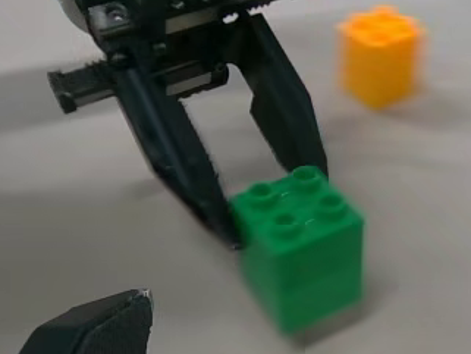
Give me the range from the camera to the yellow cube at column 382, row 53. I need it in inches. I'd say 10.9 in.
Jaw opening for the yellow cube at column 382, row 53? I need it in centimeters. I'd say 3.9 cm.
